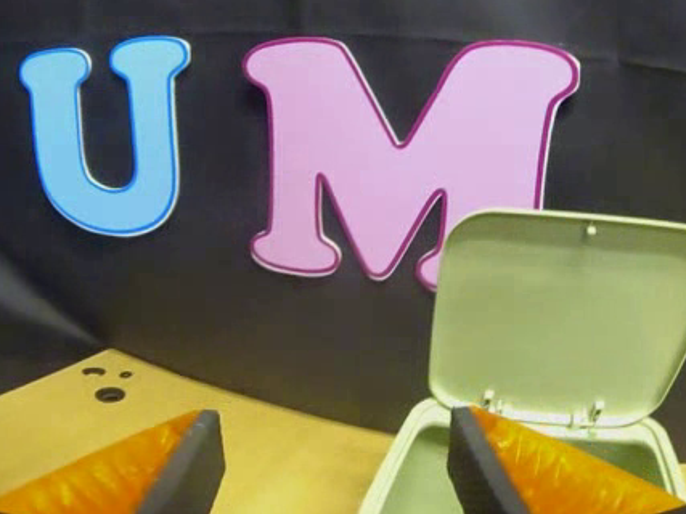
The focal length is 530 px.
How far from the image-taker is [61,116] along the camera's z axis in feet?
2.168

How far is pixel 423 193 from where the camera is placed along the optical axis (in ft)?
1.763

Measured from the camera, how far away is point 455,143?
1.645 feet

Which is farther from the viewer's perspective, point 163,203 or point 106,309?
point 106,309

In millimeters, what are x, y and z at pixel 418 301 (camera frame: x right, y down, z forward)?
(88, 59, 603)

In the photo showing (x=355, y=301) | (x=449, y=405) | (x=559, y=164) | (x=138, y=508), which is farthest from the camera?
(x=355, y=301)

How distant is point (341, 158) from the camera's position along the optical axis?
1.815 ft

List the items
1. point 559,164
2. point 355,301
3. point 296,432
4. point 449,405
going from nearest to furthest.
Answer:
point 449,405, point 559,164, point 355,301, point 296,432

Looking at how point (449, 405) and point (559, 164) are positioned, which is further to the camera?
point (559, 164)

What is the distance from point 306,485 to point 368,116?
553 millimetres

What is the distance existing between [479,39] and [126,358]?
0.932 metres

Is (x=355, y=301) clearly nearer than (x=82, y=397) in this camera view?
Yes

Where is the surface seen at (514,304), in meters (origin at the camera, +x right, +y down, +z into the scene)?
(0.118, 0.039, 0.346)

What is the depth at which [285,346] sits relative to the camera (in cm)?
74.7

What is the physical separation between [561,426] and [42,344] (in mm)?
1008

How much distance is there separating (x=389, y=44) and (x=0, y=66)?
0.646 meters

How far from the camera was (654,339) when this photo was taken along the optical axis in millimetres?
317

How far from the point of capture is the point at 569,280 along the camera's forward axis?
12.72 inches

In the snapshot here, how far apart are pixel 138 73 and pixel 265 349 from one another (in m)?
0.481

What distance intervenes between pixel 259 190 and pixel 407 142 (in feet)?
0.642

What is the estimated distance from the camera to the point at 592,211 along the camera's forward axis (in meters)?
0.479

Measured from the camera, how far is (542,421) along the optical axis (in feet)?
1.259

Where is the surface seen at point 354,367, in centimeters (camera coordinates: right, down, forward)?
(1.6, 17.6, 71.7)
